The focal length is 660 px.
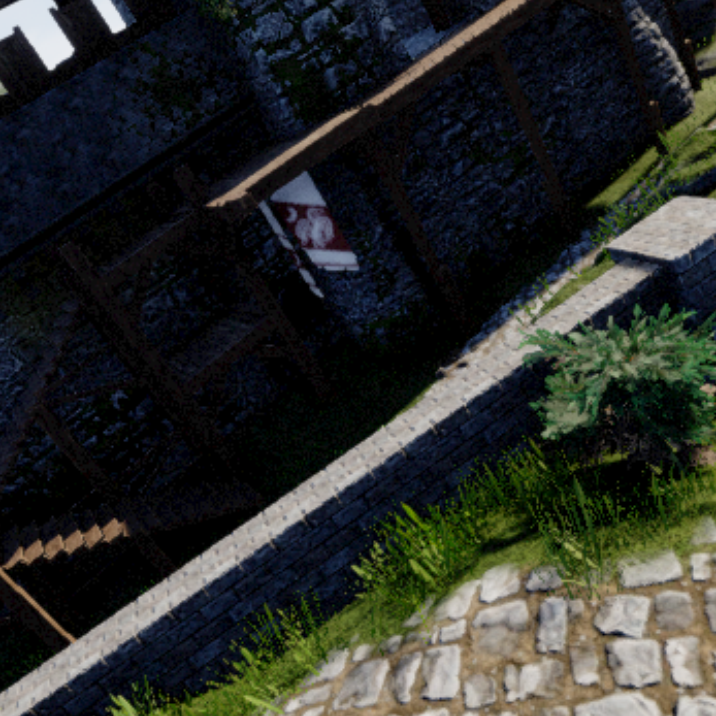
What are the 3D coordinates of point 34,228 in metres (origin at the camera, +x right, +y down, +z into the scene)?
(-8.05, -3.23, 15.81)

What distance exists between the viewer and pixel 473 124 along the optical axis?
18501 millimetres

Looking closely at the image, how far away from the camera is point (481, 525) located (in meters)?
5.63

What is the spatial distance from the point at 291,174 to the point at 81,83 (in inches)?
257

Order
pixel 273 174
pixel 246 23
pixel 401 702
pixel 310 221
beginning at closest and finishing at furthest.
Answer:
pixel 401 702
pixel 273 174
pixel 310 221
pixel 246 23

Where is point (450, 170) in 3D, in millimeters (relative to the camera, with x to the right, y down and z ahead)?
(2494, -5190, 18266)

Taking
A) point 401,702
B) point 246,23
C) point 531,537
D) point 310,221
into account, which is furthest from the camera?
point 246,23

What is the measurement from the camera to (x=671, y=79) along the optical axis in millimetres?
20285

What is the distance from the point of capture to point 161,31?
1674 cm

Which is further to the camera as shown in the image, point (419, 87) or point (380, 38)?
point (380, 38)

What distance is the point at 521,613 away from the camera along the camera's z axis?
4.20 metres

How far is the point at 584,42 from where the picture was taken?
64.5ft

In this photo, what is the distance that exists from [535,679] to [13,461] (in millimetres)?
13072

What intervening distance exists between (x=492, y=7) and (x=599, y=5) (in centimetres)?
293

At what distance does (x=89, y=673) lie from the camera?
5977 mm

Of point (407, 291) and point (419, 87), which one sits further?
point (407, 291)

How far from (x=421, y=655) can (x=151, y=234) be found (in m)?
14.1

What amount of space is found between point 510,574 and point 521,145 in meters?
16.7

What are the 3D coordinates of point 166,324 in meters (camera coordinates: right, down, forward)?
(-5.48, -0.95, 18.36)

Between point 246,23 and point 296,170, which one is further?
point 246,23

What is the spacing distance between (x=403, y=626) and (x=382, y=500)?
1.79m

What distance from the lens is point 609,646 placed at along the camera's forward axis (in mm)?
3749

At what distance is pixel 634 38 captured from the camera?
65.1 feet
